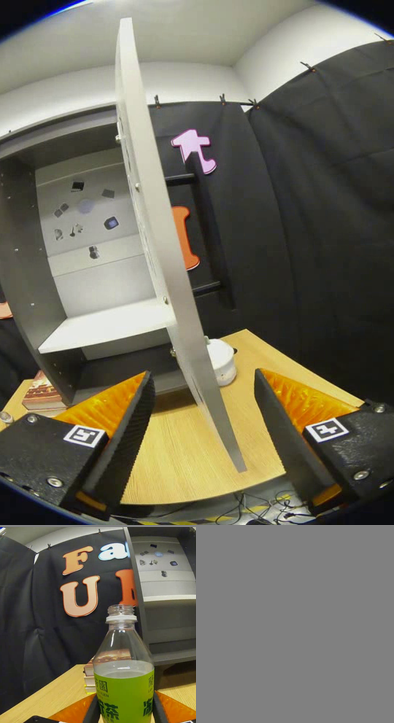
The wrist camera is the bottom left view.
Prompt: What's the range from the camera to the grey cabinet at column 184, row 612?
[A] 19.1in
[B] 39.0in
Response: [A]

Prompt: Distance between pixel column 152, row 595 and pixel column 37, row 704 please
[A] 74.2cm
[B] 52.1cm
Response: [A]

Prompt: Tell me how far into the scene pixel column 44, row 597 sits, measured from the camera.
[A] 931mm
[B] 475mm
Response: [A]

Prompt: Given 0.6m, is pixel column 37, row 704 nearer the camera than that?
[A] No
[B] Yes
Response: [B]

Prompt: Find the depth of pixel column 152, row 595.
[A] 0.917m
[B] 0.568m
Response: [B]

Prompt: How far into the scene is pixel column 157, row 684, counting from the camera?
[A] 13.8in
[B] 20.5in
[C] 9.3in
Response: [A]

